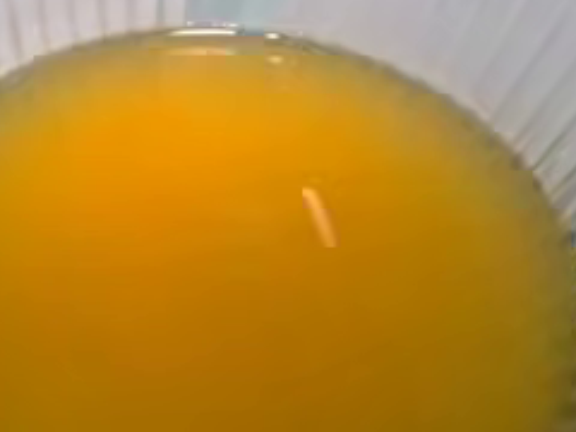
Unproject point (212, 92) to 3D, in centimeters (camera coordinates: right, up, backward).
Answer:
(-1.5, 2.4, -15.5)

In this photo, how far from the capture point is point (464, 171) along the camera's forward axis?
0.514 feet

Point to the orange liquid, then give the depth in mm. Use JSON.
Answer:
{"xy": [219, 294], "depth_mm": 130}

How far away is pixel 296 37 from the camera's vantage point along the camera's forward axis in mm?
167

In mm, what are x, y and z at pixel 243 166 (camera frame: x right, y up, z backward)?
(-9, 9, -146)

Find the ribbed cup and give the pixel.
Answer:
(61, 90)

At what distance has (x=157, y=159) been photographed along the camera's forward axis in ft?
0.468

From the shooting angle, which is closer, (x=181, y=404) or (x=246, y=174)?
(x=181, y=404)

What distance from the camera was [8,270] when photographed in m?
0.123

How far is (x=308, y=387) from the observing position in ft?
0.410

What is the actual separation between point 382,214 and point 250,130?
0.095 ft

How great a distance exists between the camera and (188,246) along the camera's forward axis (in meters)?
0.134

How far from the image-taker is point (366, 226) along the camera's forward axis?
0.144 meters

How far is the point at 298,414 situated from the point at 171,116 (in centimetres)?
6.1

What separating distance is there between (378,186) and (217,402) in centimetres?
5.3

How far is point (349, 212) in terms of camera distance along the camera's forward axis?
0.478ft
